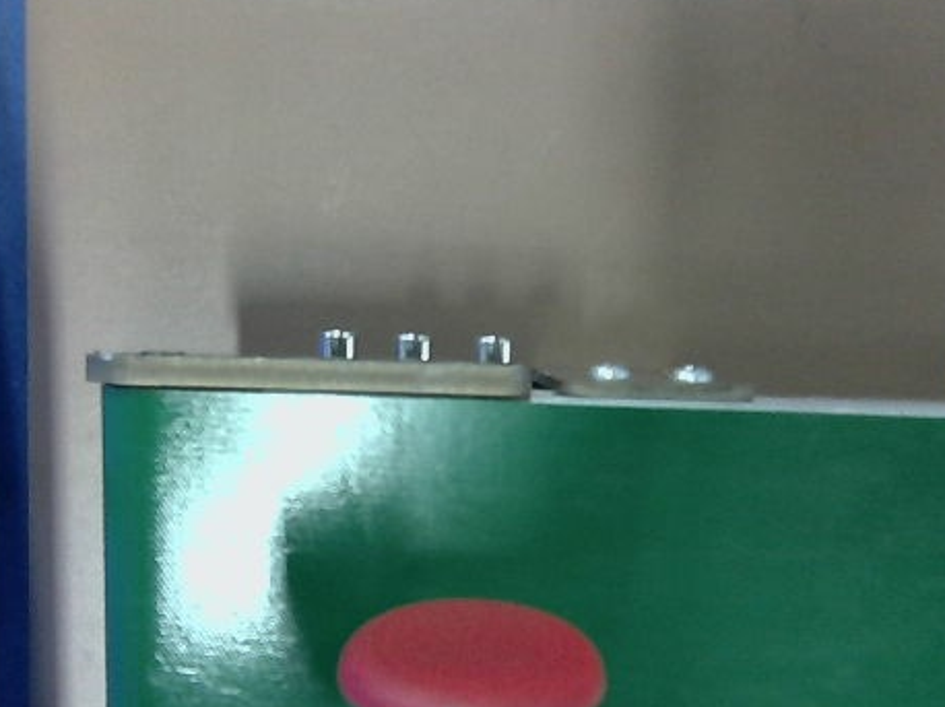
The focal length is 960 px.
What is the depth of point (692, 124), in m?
0.228
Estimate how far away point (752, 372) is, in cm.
23.4
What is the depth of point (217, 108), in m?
0.233
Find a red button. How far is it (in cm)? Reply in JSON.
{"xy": [477, 679], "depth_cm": 14.3}
